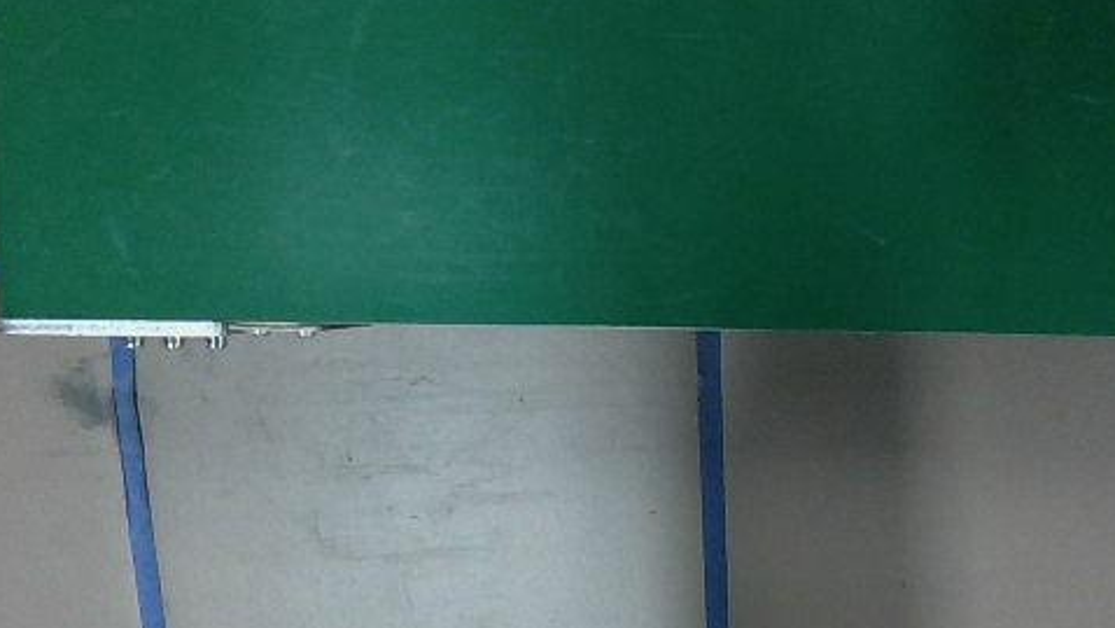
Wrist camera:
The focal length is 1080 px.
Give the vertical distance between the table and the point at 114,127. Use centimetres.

7.1

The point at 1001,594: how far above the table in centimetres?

0.0

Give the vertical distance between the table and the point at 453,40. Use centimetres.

6.9

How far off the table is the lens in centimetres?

45.2

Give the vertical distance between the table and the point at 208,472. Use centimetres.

0.0

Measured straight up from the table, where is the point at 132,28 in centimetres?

7.0

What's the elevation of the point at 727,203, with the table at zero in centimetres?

7.1

